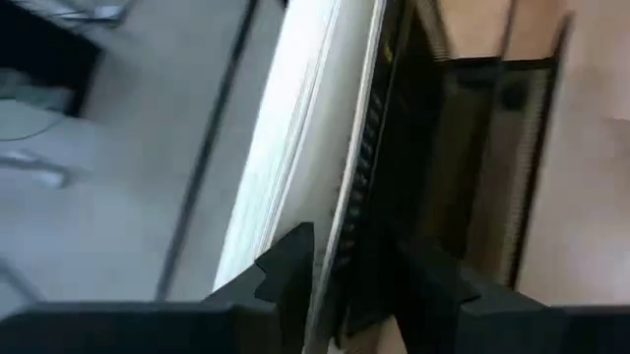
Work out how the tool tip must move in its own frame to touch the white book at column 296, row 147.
1.7 centimeters to the left, 3.0 centimeters up, 0.5 centimeters forward
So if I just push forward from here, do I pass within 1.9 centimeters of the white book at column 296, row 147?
No
